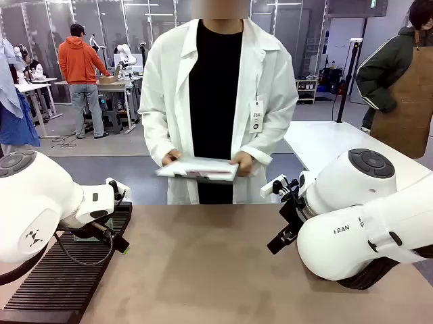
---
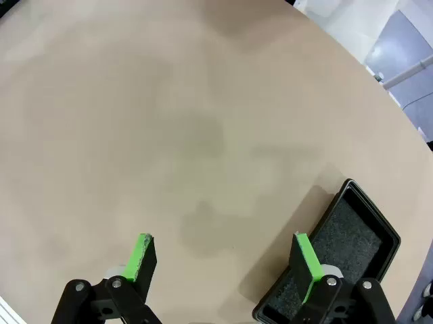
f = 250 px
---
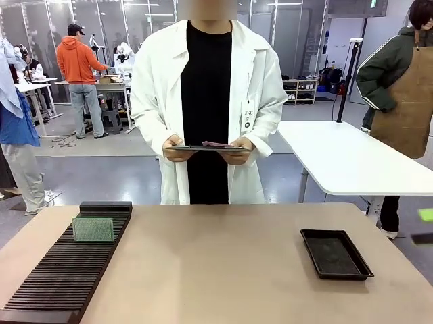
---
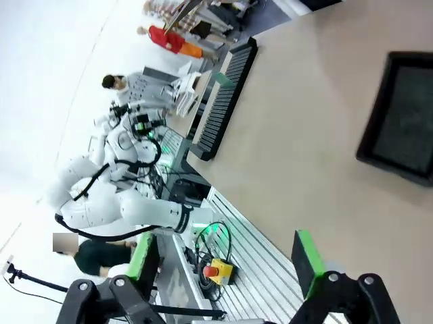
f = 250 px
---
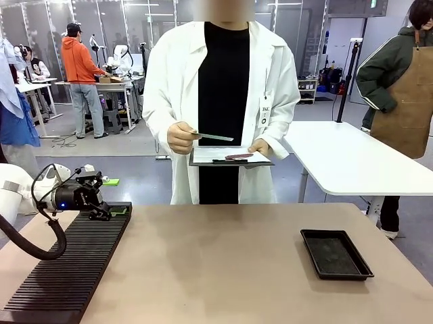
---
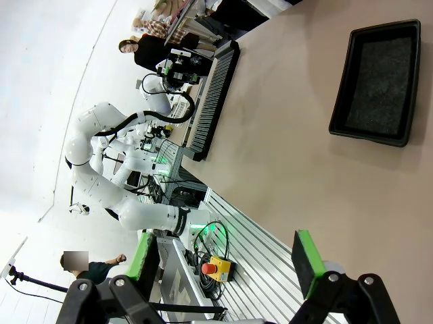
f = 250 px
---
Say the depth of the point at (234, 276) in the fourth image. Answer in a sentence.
The photo places the point at (234, 276) in the fourth image at a depth of 0.787 m.
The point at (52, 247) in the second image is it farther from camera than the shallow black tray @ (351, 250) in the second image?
No
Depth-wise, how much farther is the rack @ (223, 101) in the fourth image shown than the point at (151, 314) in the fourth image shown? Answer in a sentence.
How much farther the rack @ (223, 101) in the fourth image shown is than the point at (151, 314) in the fourth image shown from the camera: 0.810 m.
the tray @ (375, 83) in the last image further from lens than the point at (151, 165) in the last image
No
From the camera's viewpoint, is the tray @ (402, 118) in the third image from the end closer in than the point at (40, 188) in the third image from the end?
Yes
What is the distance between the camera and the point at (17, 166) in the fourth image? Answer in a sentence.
The photo places the point at (17, 166) in the fourth image at a depth of 4.302 m.
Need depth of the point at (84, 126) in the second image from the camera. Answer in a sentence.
The range from the camera to the point at (84, 126) in the second image is 0.242 m.
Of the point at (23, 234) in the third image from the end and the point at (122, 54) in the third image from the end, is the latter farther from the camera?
Yes
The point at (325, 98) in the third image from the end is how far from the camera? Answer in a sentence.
Looking through the camera, the point at (325, 98) in the third image from the end is about 0.450 m away.
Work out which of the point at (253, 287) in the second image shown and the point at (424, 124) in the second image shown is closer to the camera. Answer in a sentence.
Between the point at (424, 124) in the second image shown and the point at (253, 287) in the second image shown, the nearer to the camera turns out to be the point at (253, 287) in the second image shown.
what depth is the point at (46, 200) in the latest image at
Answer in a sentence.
The range from the camera to the point at (46, 200) in the latest image is 4.705 m.
